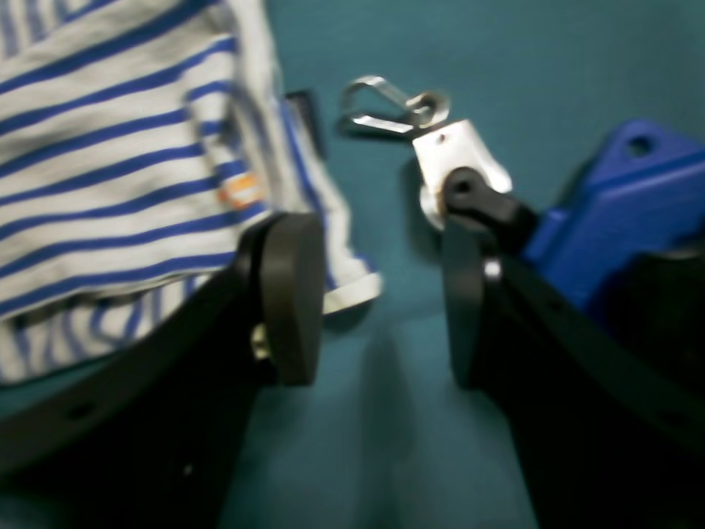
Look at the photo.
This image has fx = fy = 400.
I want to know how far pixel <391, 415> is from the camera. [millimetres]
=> about 183 mm
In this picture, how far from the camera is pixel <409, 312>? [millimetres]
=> about 179 mm
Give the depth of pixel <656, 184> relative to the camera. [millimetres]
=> about 122 mm
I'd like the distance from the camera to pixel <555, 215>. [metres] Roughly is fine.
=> about 0.14 m
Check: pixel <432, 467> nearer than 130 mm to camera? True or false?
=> false
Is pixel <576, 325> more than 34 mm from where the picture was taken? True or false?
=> true
